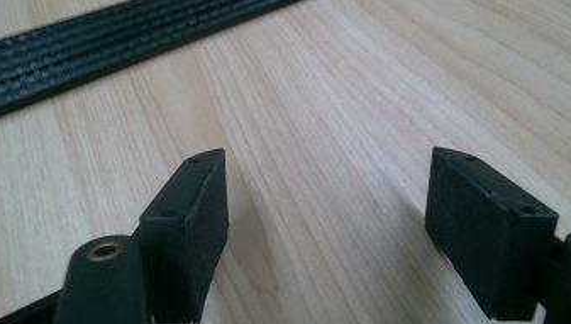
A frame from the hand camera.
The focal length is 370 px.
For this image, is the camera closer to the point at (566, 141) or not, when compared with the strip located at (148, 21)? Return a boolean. true
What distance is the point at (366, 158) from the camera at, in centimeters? About 11.8 cm from the camera.
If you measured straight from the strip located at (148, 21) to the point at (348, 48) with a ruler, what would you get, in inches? Roughly 3.2 in.
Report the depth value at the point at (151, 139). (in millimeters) Roughly 124 mm from the viewpoint.
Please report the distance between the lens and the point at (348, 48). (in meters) That's 0.142 m.
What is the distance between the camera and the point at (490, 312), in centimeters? Depth: 6.9 cm.
